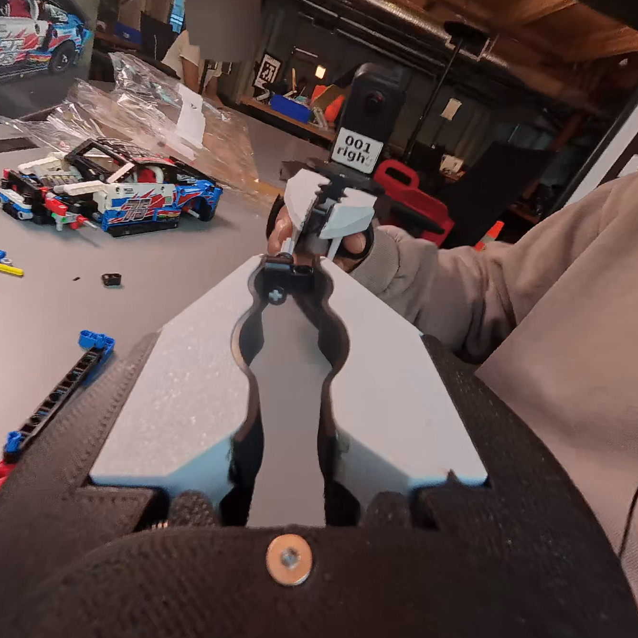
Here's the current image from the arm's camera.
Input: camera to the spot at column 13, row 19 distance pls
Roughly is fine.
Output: Approximately 18 inches.
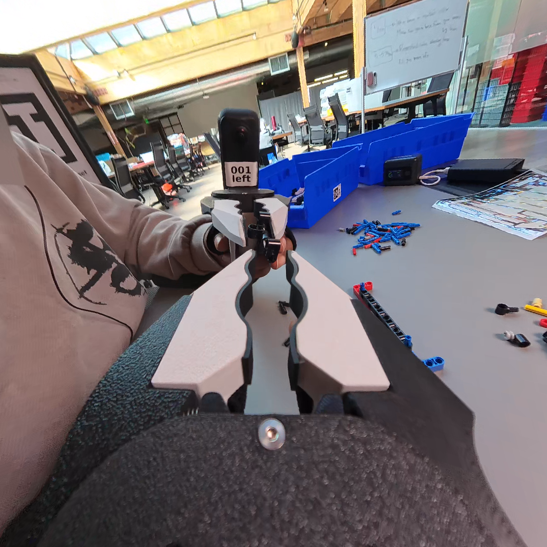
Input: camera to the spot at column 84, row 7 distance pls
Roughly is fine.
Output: Approximately 136 inches.
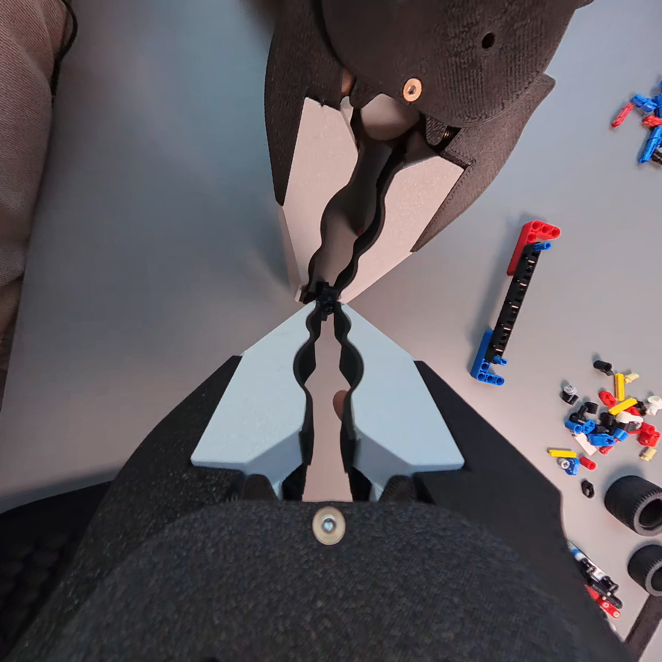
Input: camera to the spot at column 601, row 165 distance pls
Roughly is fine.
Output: Approximately 8 inches.
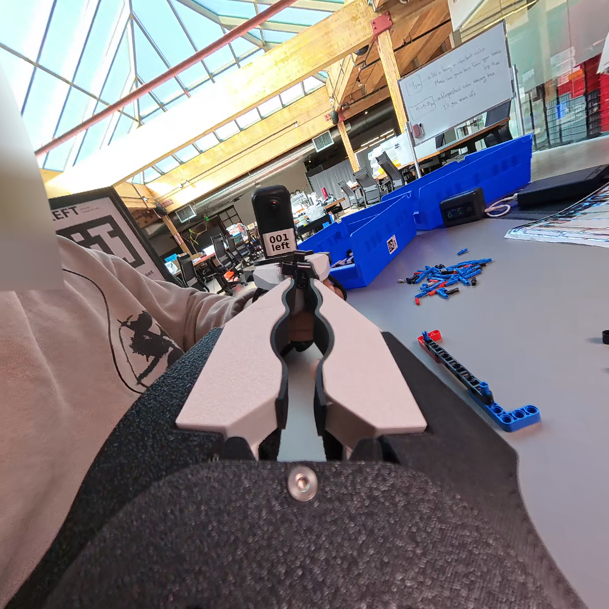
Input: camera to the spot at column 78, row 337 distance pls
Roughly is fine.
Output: Approximately 10 inches.
